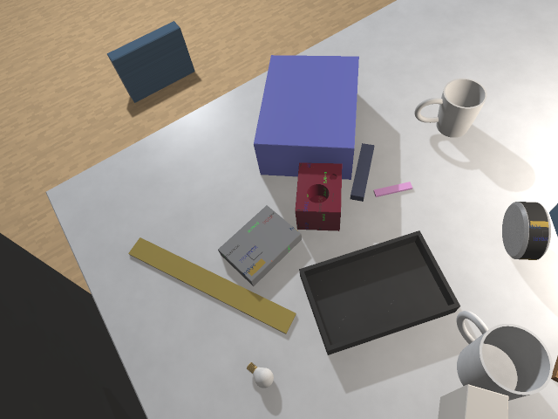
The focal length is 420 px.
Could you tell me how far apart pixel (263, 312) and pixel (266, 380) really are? 9.9 centimetres.
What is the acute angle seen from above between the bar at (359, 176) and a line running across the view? 75 deg.
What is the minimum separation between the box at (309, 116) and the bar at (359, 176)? 0.5 centimetres.
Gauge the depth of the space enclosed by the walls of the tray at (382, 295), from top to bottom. 2.5 centimetres.
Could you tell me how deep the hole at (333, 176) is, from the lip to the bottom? 0.4 centimetres.
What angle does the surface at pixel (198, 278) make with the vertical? 90 deg.
